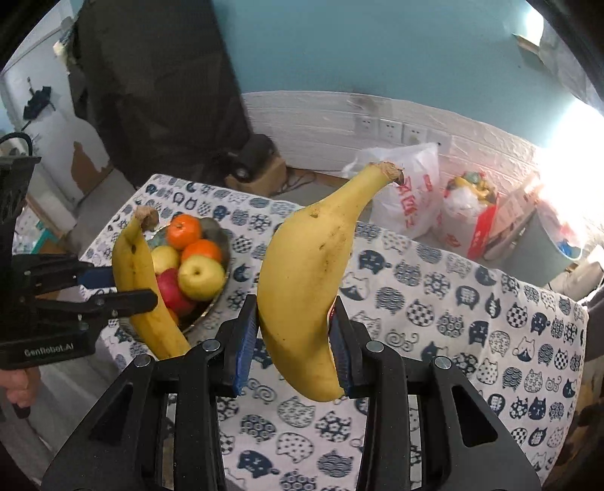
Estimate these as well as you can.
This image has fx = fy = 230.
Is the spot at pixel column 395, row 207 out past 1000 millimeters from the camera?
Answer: no
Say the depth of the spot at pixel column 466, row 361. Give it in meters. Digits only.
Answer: 0.209
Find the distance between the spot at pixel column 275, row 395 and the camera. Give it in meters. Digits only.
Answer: 0.233
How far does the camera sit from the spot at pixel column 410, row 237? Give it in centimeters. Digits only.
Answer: 72.1
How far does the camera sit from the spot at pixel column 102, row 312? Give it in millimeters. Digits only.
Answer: 105
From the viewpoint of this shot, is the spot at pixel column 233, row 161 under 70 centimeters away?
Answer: no
